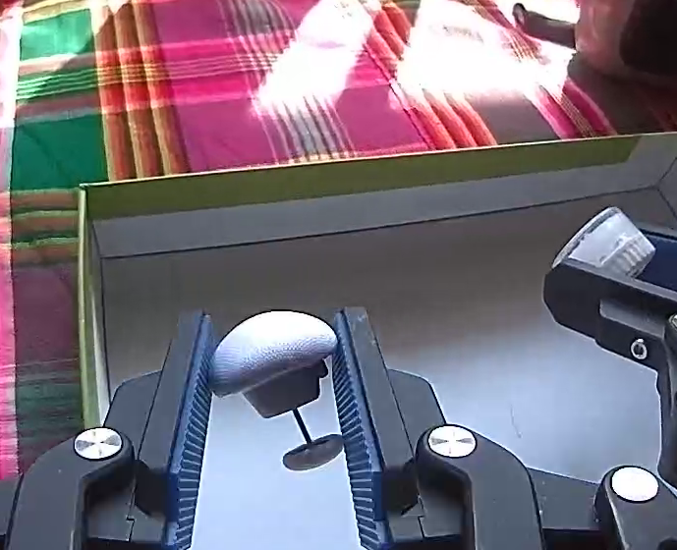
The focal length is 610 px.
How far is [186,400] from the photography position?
91 mm

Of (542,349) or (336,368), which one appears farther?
(542,349)

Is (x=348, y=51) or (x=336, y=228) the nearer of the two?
(x=336, y=228)

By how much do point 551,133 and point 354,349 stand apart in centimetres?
19.6

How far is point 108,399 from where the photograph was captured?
0.152m

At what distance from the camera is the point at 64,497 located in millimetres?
67

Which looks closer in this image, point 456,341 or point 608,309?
point 608,309

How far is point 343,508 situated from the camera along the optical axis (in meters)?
0.155

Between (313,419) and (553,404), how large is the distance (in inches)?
3.02

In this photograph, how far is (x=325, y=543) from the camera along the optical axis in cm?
14.8

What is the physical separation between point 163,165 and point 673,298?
169mm

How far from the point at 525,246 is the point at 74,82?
0.191 metres

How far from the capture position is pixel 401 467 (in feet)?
0.255

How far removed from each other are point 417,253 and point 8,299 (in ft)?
0.439

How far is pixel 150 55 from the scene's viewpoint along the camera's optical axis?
24.1cm

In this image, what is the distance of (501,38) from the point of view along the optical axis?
0.297 metres

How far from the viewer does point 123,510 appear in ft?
0.236

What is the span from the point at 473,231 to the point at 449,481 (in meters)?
0.147

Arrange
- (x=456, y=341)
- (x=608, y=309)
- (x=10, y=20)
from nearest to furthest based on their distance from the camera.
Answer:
(x=608, y=309) → (x=456, y=341) → (x=10, y=20)

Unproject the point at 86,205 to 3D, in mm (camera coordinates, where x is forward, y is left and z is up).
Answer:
(159, 70, 18)

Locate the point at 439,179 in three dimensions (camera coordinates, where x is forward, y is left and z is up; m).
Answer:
(0.196, -0.033, 0.031)

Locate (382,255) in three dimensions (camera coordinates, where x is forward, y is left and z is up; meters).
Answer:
(0.202, -0.015, 0.006)

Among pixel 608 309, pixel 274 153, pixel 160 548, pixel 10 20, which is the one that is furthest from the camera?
pixel 10 20
